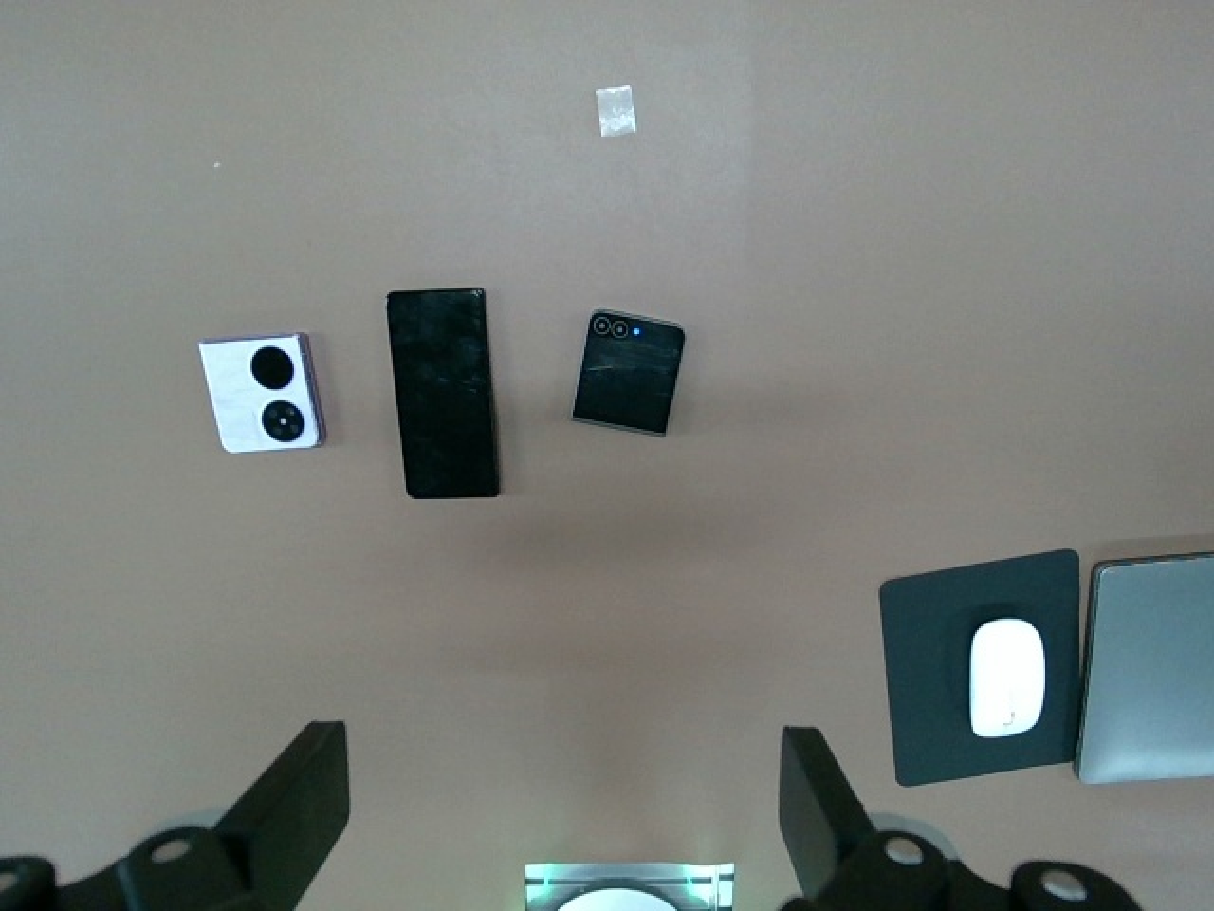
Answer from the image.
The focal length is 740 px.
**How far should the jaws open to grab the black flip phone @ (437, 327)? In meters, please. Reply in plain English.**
A grasp on the black flip phone @ (437, 327) requires a jaw opening of about 0.071 m.

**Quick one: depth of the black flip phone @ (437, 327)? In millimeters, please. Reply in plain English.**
Seen from the camera, the black flip phone @ (437, 327) lies at a depth of 531 mm.

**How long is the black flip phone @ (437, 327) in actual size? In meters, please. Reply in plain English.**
The estimate for the length of the black flip phone @ (437, 327) is 0.155 m.

